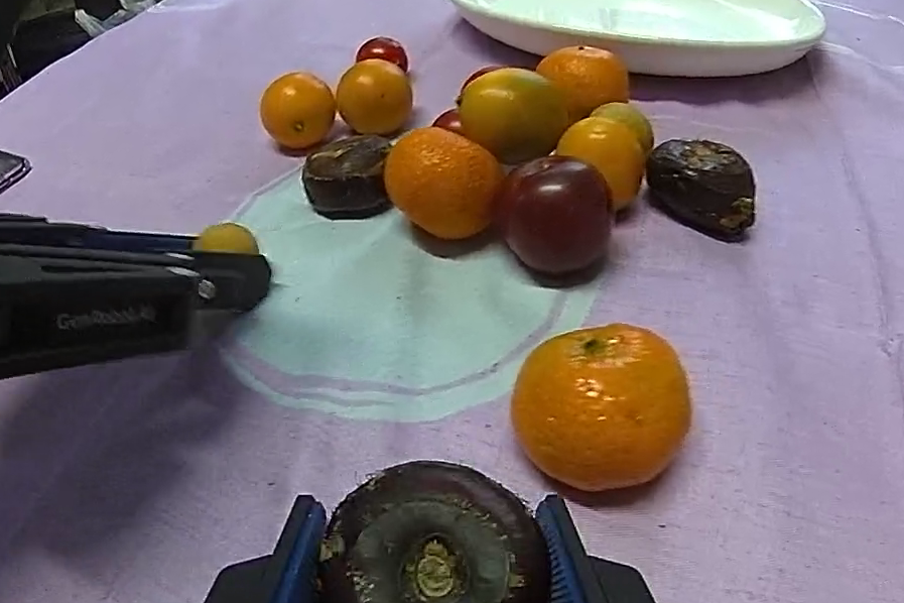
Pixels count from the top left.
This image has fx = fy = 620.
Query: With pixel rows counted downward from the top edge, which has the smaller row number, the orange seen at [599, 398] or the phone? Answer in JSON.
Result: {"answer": "the phone"}
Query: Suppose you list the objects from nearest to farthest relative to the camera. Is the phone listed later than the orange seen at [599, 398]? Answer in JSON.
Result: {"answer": "yes"}
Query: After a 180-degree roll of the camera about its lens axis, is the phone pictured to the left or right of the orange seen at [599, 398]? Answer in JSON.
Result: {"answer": "right"}
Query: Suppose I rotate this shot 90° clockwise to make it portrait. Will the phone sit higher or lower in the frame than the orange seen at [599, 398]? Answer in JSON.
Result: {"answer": "higher"}
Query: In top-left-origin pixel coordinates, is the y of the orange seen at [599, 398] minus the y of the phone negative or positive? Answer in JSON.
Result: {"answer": "positive"}
